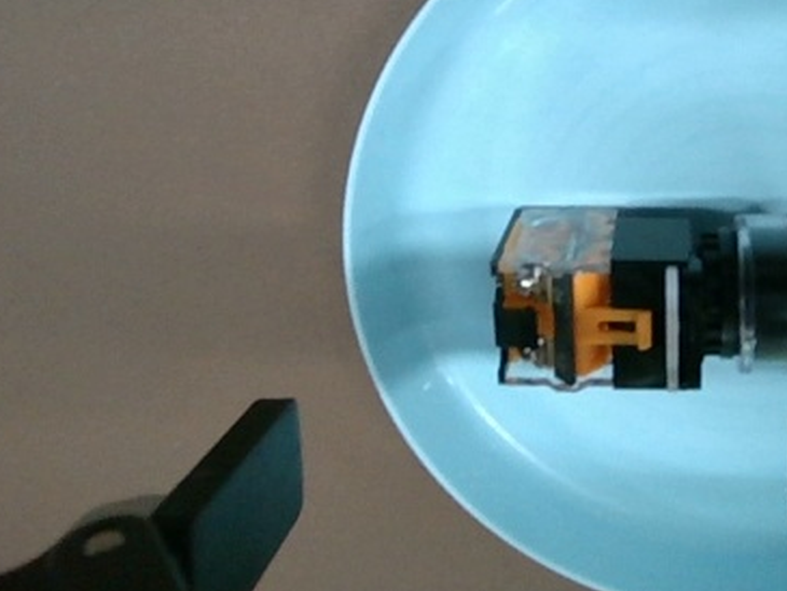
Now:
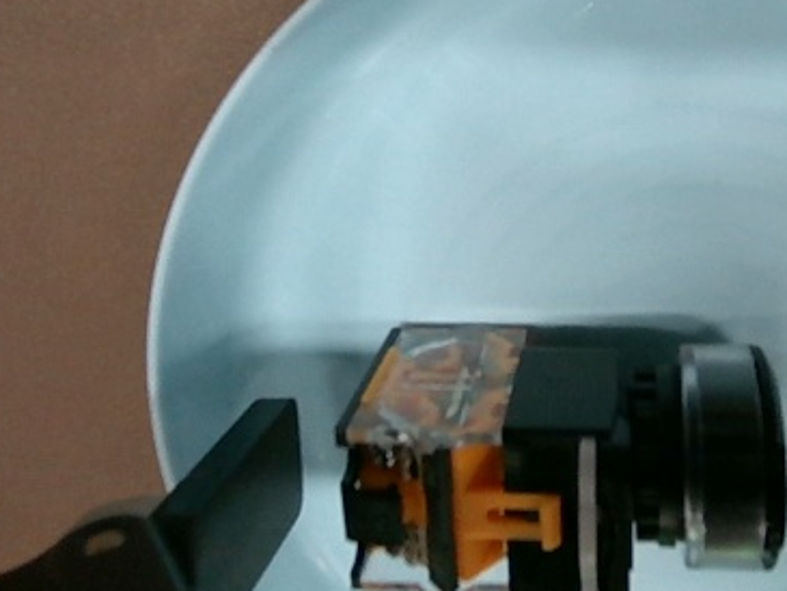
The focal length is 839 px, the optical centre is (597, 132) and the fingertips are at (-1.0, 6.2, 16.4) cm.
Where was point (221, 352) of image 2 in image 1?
[390, 225]
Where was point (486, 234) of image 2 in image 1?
[586, 136]
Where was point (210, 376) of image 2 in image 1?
[383, 242]
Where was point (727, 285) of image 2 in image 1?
[770, 176]
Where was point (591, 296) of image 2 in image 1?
[666, 184]
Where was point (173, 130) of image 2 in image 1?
[352, 61]
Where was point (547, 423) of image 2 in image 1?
[642, 257]
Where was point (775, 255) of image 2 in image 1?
out of view
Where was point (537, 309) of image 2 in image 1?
[625, 194]
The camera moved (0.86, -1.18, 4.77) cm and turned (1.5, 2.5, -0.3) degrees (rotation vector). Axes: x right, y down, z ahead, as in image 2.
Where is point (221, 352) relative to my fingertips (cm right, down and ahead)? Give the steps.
In image 1: (390, 225)
Lens distortion: small
Without the rotation = (390, 225) rotated by (-1.5, -2.5, 0.3) degrees = (349, 247)
Parallax in x = 349 - 221 = 128 px
Pixels from centre = 349 - 597 = -248 px
Depth = (focal length · move right - pixels from centre · move ahead) / parallax = (839 · 0.86 - (-248) · 4.77) / 128 = (721.54 - (-1182.96)) / 128 = 1904.5 / 128 = 14.9 cm
Right of the camera = (x - centre x) · depth / focal length = (221 - 597) · 14.9 / 839 = -6.7 cm
Down from the camera = (y - centre y) · depth / focal length = (352 - 132) · 14.9 / 839 = 3.9 cm
From the fingertips = (right, down, depth) - fingertips = (-6.7, 3.9, 14.9) - (-1.0, 6.2, 16.4) = (-5.7, -2.3, -1.5) cm
Is that point where the fingertips would close? no
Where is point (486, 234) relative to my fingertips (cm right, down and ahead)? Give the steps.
In image 1: (586, 136)
Lens distortion: small
Without the rotation = (586, 136) rotated by (-1.5, -2.5, 0.3) degrees = (549, 158)
Parallax in y = 158 - 234 = -76 px
Pixels from centre = 158 - 132 = 26 px
Depth = (focal length · move down - pixels from centre · move ahead) / parallax = (839 · (-1.18) - 26 · 4.77) / (-76) = (-990.02 - 124.02) / (-76) = -1114.04 / (-76) = 14.7 cm
Right of the camera = (x - centre x) · depth / focal length = (486 - 597) · 14.7 / 839 = -1.9 cm
Down from the camera = (y - centre y) · depth / focal length = (234 - 132) · 14.7 / 839 = 1.8 cm
From the fingertips = (right, down, depth) - fingertips = (-1.9, 1.8, 14.7) - (-1.0, 6.2, 16.4) = (-0.9, -4.4, -1.7) cm
Is that point where the fingertips would close? no
